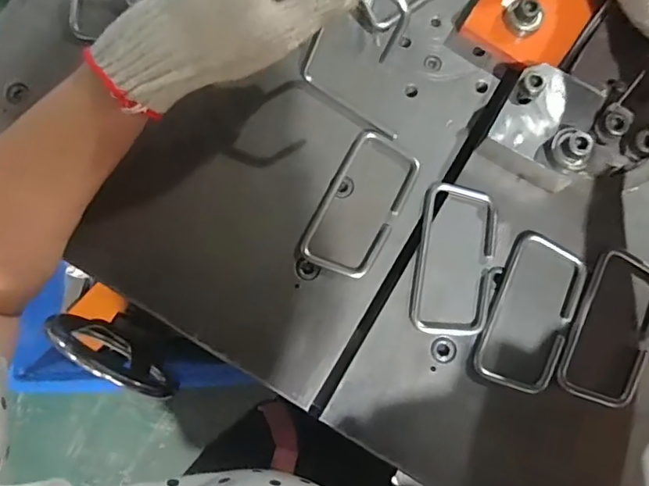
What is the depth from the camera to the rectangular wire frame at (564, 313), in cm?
35.5
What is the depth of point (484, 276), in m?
0.358
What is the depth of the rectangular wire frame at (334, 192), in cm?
36.9
